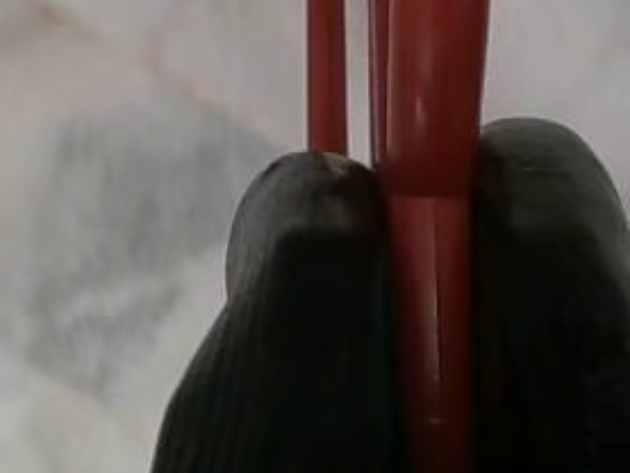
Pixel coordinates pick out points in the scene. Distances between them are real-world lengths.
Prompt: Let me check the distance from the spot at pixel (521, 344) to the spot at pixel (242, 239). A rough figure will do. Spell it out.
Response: Twenty-seven millimetres

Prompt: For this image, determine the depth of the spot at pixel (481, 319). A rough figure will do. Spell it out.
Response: Seventy-three millimetres

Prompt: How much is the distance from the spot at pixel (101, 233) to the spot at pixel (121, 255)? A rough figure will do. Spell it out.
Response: Twenty-three millimetres

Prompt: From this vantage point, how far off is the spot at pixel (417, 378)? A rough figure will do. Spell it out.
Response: Seventy-two millimetres

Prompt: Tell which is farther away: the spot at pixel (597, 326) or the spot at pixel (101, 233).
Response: The spot at pixel (101, 233)

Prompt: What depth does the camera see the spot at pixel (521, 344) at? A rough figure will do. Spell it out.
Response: Sixty-six millimetres

